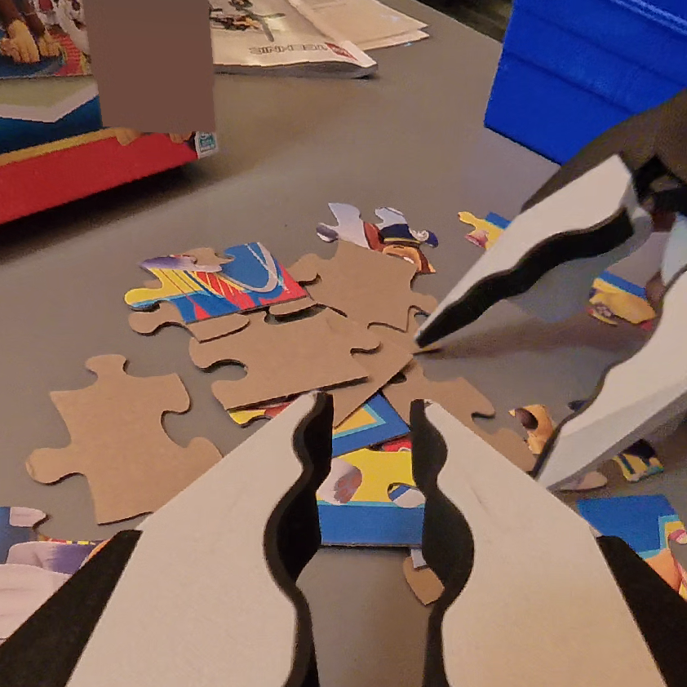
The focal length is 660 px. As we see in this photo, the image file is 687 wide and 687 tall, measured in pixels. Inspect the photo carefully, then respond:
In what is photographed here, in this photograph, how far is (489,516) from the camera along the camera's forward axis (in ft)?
0.31

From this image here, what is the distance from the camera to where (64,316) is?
264 mm

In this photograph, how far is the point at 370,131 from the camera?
470 millimetres

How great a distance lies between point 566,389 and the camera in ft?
0.98
